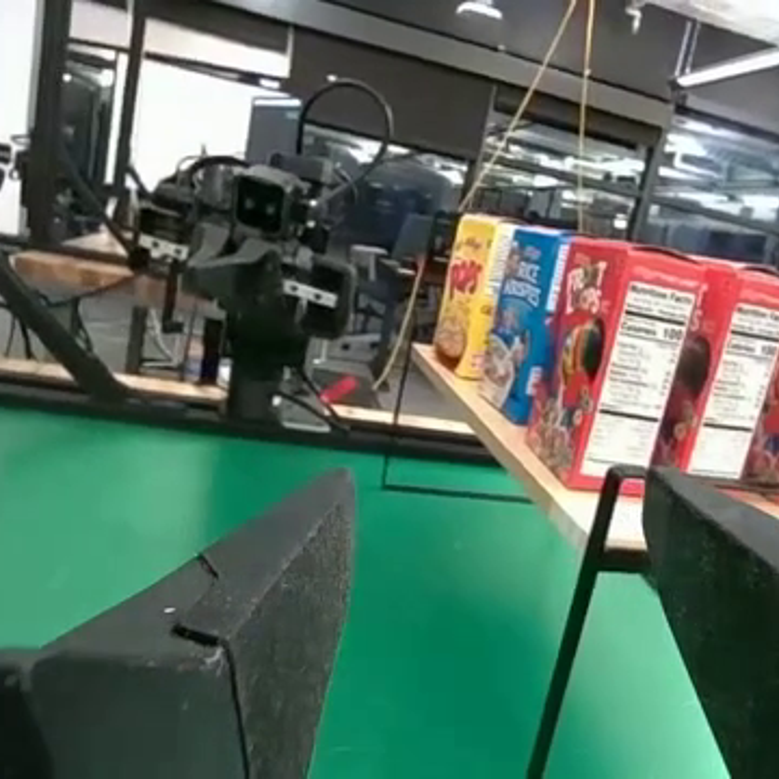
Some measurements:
the red box seen at 635,288 forward separation from the fingertips along the gripper's pointing direction: 22.8 centimetres
the blue cereal box seen at 520,358 forward separation from the fingertips along the gripper's pointing direction: 35.0 centimetres
L/R offset from the gripper to the blue cereal box seen at 520,358: Right 3.7 centimetres
